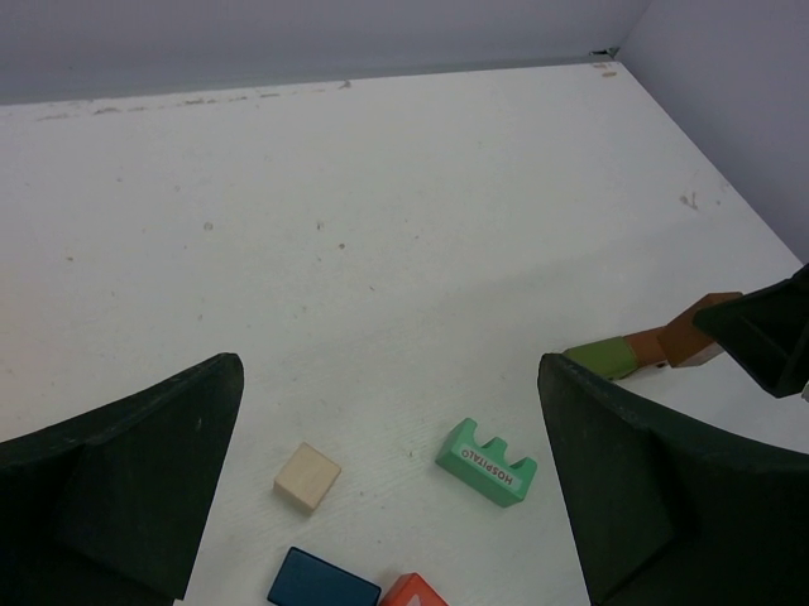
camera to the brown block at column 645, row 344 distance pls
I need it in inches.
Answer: Estimated at 16.4 in.
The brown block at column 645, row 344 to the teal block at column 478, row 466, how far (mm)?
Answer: My estimate is 193 mm.
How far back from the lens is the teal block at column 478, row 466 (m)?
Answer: Somewhere near 0.328 m.
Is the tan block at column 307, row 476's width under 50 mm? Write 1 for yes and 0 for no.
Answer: 1
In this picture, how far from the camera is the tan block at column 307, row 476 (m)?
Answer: Looks like 0.294 m.
